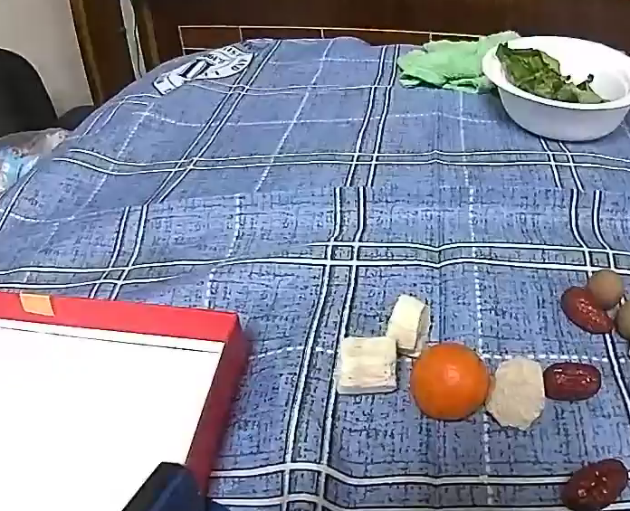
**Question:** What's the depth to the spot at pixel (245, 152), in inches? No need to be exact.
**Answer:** Close to 12 inches.

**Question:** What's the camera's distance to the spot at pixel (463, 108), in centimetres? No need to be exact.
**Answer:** 33 centimetres.

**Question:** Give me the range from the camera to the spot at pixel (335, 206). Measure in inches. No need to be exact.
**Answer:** Estimated at 10 inches.

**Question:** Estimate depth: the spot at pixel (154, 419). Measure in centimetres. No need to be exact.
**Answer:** The depth is 17 centimetres.

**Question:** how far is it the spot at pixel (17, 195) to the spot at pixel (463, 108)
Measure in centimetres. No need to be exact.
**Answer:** Approximately 27 centimetres.

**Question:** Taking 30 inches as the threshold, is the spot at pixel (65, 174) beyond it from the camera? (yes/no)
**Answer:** no

